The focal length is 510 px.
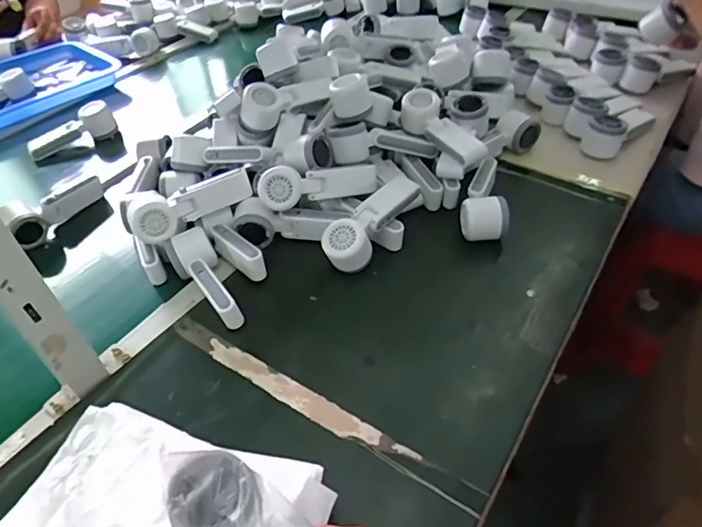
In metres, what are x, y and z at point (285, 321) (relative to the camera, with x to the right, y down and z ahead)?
(-0.081, 0.071, 0.618)

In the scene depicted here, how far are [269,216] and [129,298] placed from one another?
224 millimetres

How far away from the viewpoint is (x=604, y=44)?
1.014 m

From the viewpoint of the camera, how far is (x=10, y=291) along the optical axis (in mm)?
436

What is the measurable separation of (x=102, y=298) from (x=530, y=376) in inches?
22.23

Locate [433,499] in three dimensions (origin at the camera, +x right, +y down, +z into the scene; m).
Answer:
(0.076, 0.218, 0.471)

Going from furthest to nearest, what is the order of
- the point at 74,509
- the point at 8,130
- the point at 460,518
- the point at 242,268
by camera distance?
the point at 8,130, the point at 242,268, the point at 460,518, the point at 74,509

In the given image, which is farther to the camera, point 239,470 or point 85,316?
point 85,316

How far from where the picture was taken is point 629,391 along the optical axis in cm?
136.3

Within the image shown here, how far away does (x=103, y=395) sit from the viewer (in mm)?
545

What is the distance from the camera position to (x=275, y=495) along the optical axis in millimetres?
361

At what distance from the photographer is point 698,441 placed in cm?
70.5

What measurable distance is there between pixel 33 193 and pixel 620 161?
1.249 meters

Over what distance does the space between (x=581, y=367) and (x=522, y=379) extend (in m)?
0.974

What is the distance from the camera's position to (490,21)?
1.085m

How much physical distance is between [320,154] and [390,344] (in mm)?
301

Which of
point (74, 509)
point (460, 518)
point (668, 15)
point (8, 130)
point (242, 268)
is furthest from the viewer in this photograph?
point (8, 130)

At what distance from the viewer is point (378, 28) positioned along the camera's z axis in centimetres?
99.0

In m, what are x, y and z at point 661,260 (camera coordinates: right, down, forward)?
(0.633, -0.006, 1.060)

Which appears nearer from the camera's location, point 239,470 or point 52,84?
point 239,470

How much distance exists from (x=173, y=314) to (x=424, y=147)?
429mm

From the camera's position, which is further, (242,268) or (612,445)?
(612,445)

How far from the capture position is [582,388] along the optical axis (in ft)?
4.655
